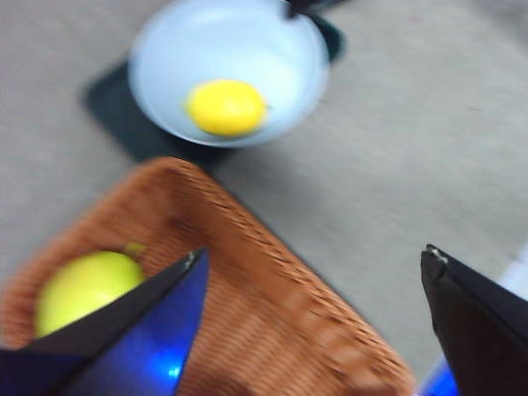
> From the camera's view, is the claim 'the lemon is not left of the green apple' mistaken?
No
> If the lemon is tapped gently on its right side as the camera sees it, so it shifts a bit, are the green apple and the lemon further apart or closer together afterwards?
Closer together
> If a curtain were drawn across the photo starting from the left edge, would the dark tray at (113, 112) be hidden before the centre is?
Yes
